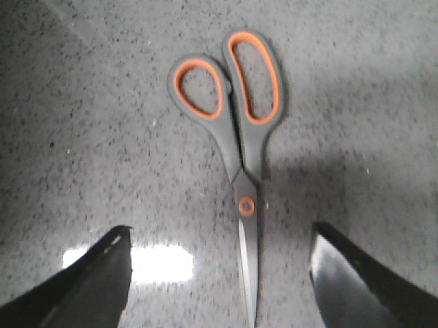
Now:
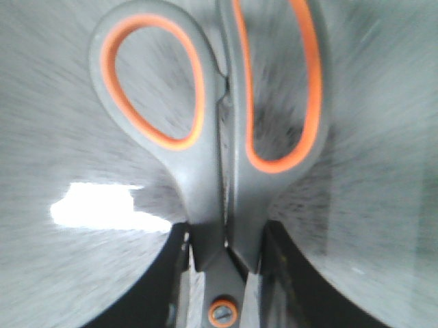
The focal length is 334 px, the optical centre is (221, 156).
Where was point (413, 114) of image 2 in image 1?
[365, 82]
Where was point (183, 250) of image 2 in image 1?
on the gripper
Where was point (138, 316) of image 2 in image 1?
on the gripper
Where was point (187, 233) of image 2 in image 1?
on the gripper
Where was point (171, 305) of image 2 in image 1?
on the gripper
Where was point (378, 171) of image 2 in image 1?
[346, 126]
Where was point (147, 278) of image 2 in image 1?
on the gripper
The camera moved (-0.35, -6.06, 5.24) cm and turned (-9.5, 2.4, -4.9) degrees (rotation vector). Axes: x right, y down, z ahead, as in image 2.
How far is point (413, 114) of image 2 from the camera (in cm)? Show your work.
In image 1: (365, 82)
Lens distortion: small
Corrected for the turn = (365, 82) rotated by (9.5, -2.4, 4.9) degrees = (364, 36)
Disparity in y = 36 − 114 = -78 px
Pixels from centre = 36 − 156 = -120 px
Depth = (focal length × move down − pixels from centre × move ahead) ÷ disparity = (334 × (-6.06) − (-120) × 5.24) ÷ (-78) = (-2024.04 − (-628.8)) ÷ (-78) = -1395.24 ÷ (-78) = 17.9 cm
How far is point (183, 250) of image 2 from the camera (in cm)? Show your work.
In image 1: it moves with the camera, so can't triangulate
Estimated depth ≈ 9.8 cm
